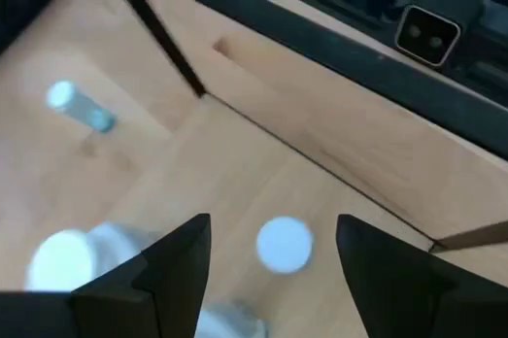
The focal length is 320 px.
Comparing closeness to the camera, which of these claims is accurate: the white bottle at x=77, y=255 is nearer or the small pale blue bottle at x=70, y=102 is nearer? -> the white bottle is nearer
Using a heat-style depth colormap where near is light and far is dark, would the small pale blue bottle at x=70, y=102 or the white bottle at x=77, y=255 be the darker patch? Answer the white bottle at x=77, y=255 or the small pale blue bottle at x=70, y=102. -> the small pale blue bottle
